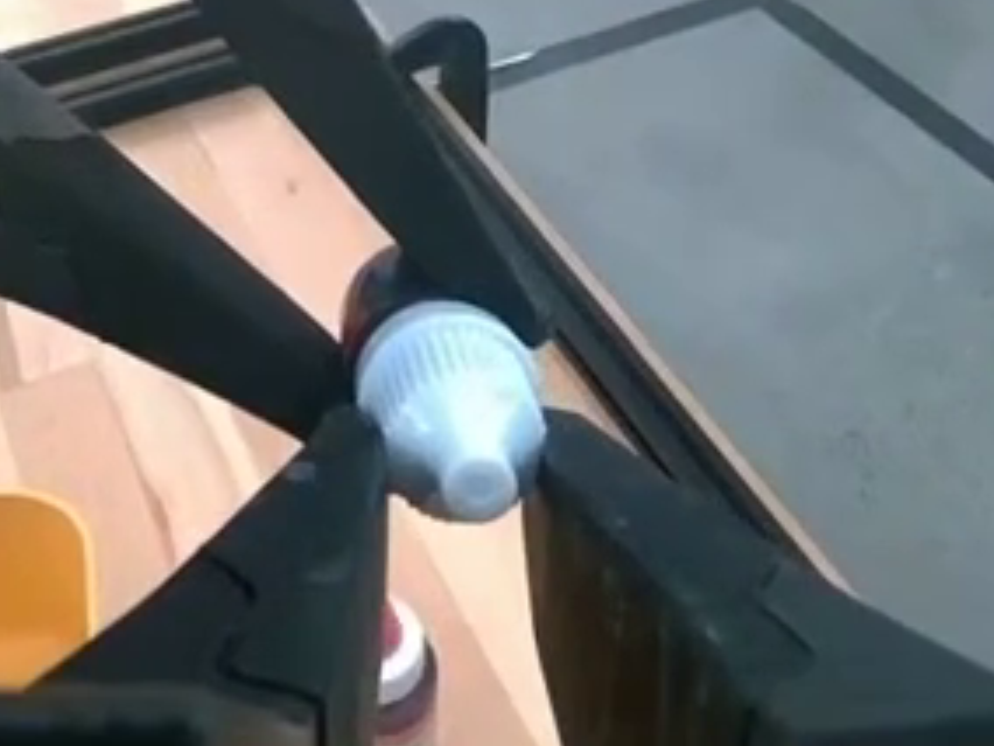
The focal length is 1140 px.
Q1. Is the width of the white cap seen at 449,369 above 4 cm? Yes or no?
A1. No

